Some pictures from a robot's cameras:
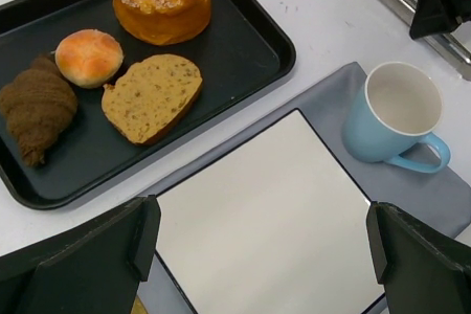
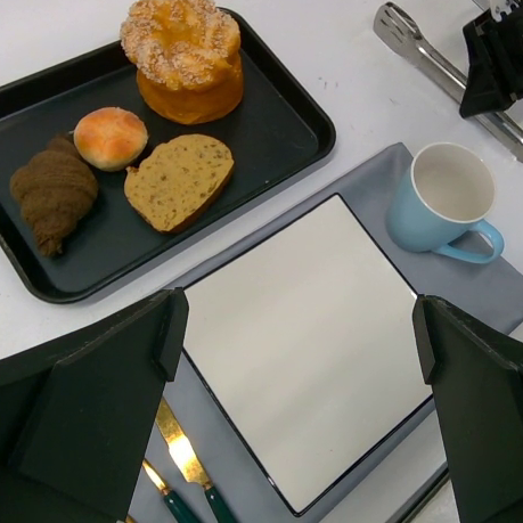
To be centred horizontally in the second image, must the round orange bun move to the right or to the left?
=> Right
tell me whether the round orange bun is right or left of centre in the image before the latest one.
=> Left
